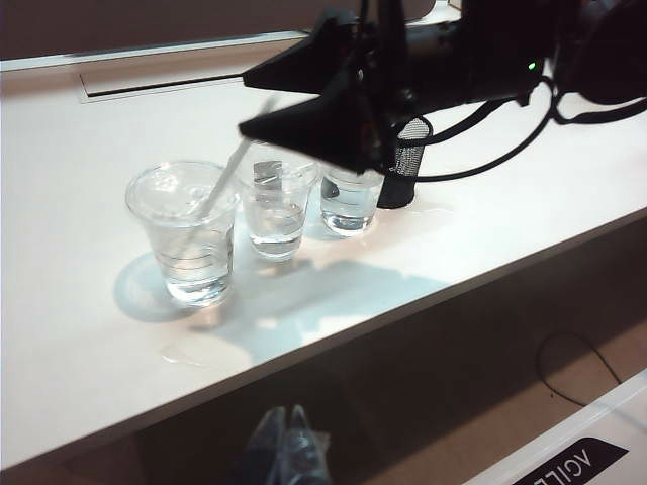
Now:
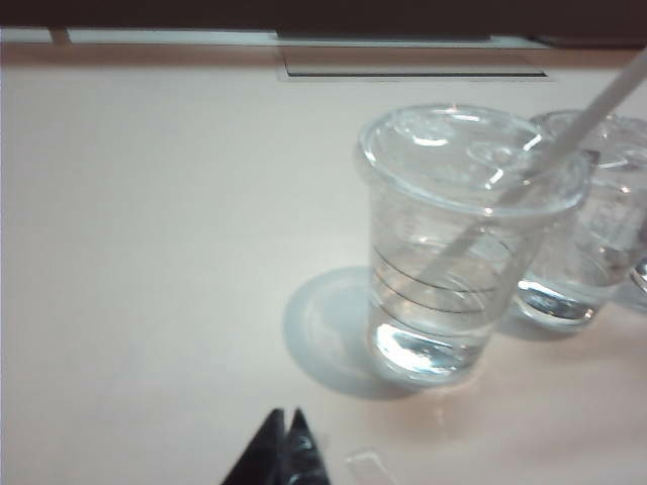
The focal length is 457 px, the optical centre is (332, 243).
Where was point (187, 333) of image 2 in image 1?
[53, 313]
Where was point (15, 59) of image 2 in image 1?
out of view
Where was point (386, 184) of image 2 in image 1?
[140, 219]
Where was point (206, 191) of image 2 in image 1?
[40, 216]
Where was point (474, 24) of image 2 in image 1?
[240, 27]
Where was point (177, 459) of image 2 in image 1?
[66, 375]
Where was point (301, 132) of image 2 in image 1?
[107, 152]
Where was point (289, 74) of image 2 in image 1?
[88, 94]
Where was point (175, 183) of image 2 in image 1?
[13, 214]
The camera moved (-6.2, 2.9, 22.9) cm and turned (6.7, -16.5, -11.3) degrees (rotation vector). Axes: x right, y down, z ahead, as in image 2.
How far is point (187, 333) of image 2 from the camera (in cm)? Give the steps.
Same point in image 1: (53, 313)
Lens distortion: small
Without the rotation = (53, 313) rotated by (-6.7, 16.5, 11.3) degrees = (195, 318)
Shift in y = 318 - 333 = -15 px
Pixels from centre = 318 - 243 = 75 px
Depth = (focal length × move down - pixels from centre × move ahead) / shift = (457 × 2.9 - 75 × 22.9) / (-15) = (1325.3 - 1717.5) / (-15) = -392.2 / (-15) = 26.1 cm
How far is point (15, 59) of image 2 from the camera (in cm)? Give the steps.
Same point in image 1: out of view, so can't triangulate
Depth by eye ≈ 60.5 cm
